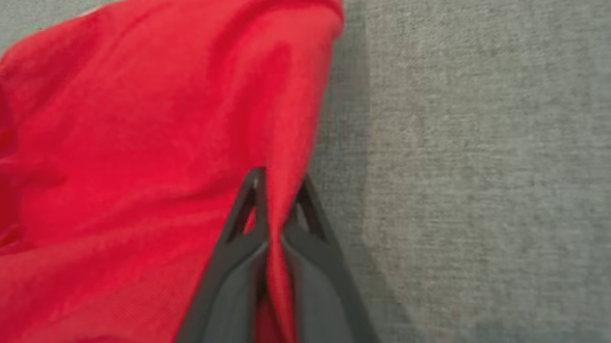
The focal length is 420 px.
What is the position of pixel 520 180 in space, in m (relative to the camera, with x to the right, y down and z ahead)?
(0.053, 0.002, 0.110)

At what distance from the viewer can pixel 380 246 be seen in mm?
114

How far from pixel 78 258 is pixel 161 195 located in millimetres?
31

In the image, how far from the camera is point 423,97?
12.3 cm

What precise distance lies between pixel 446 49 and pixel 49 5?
19.4cm

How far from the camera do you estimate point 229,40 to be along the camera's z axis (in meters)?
0.125

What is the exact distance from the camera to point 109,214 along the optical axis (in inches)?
5.26

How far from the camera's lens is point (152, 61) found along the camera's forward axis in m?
0.128

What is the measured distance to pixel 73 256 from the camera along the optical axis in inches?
4.88

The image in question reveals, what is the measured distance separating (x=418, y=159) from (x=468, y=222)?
0.020 meters

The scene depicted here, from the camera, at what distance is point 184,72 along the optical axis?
0.411 feet

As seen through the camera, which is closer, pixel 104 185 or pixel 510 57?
pixel 510 57

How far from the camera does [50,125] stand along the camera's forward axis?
0.143 metres

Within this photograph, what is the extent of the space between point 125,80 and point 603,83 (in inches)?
5.35

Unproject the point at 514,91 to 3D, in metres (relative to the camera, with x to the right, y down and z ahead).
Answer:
(0.056, -0.022, 0.117)

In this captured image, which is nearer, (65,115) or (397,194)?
(397,194)

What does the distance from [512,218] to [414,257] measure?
0.025m

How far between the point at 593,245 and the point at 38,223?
17.0cm

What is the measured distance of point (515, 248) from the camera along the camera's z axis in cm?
10.6

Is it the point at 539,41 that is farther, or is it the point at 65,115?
the point at 65,115

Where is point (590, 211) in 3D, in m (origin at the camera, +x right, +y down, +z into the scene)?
(0.066, 0.009, 0.104)
